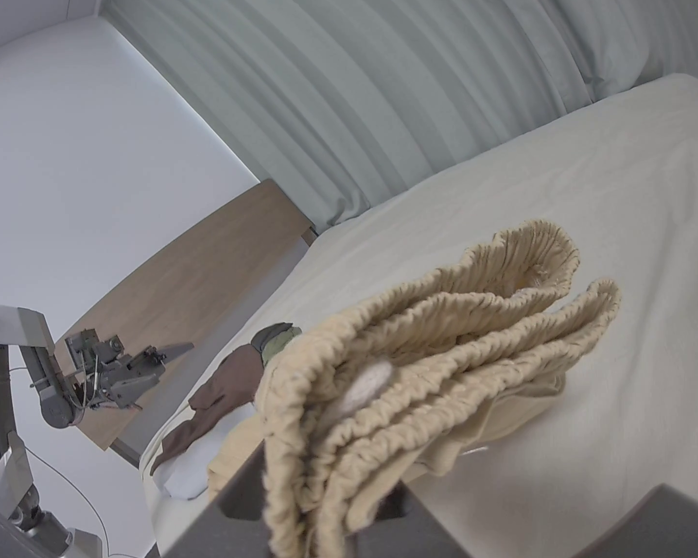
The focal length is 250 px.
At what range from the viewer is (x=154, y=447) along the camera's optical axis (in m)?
0.563

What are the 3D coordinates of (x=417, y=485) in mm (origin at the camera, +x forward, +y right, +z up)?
(181, 67, -180)

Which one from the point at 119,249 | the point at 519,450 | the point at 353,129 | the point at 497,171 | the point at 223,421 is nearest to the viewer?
the point at 519,450

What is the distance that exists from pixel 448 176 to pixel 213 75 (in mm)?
1313

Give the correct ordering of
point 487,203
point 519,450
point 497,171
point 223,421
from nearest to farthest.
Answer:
point 519,450 → point 223,421 → point 487,203 → point 497,171

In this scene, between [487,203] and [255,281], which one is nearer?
[487,203]

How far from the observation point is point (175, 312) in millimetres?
849

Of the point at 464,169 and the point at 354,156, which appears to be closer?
the point at 464,169

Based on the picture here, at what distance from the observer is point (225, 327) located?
3.218 ft

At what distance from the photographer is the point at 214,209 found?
3.816 feet

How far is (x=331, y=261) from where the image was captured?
0.949 m

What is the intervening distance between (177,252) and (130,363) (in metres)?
0.813

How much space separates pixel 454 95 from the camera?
2.751ft

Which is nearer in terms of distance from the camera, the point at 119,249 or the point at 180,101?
the point at 119,249

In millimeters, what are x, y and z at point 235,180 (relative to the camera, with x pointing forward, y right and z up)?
(1310, -635, 574)

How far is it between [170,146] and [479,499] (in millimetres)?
1650

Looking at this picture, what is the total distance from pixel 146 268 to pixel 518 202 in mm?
1217

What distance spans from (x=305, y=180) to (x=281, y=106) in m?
0.407

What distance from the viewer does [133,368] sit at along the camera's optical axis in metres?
0.267

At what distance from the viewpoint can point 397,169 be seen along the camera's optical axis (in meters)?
1.123

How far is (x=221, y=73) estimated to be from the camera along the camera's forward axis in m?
1.018

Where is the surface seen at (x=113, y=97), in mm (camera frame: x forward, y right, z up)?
(839, -1246, 1042)

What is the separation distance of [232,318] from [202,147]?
3.290 feet
